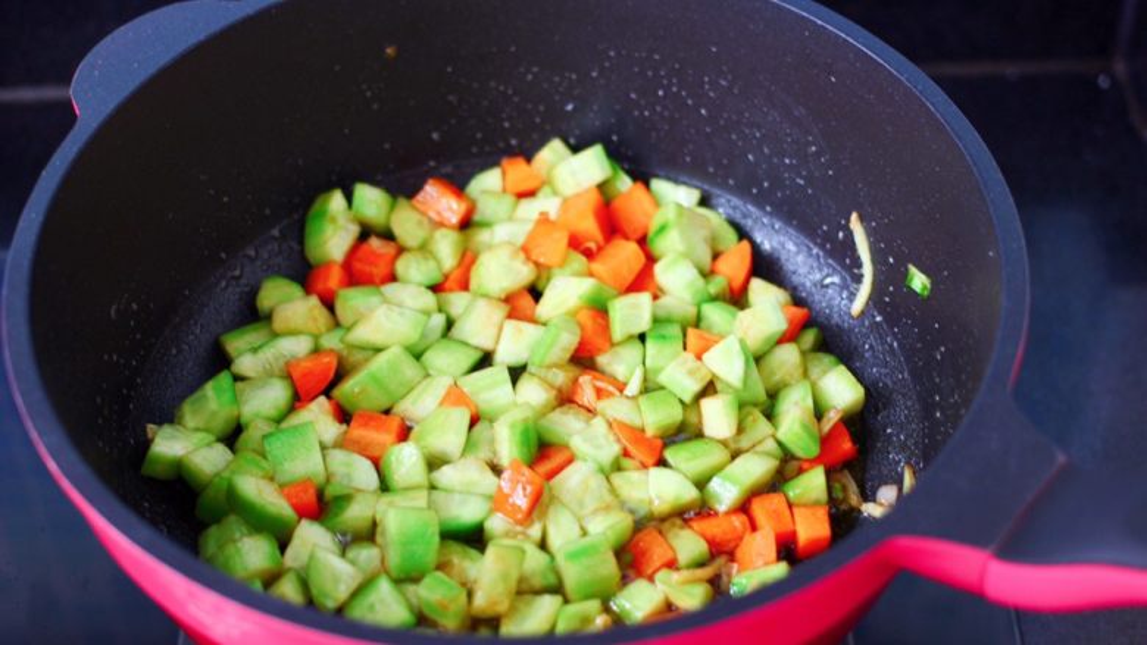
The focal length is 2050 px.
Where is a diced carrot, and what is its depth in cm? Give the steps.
Pixel: (585, 221)
Edge pixels: (581, 191), (590, 254)
Apparent size = sqrt((590 - 581)**2 + (254 - 191)**2) = 64 px
Physical size ~ 1.8 cm
Depth = focal length * physical size / apparent size = 2050 * 1.8 / 64 = 57.7 cm
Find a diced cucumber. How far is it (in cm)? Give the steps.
Pixel: (380, 381)
Edge pixels: (338, 401), (418, 362)
Apparent size = sqrt((418 - 338)**2 + (401 - 362)**2) = 89 px
Physical size ~ 2.4 cm
Depth = focal length * physical size / apparent size = 2050 * 2.4 / 89 = 55.3 cm
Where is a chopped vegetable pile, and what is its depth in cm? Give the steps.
Pixel: (519, 410)
Edge pixels: (149, 434), (860, 387)
Apparent size = sqrt((860 - 149)**2 + (434 - 387)**2) = 713 px
Physical size ~ 18.9 cm
Depth = focal length * physical size / apparent size = 2050 * 18.9 / 713 = 54.3 cm
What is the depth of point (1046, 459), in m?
0.431
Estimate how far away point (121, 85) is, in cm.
51.6
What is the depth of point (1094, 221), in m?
0.675
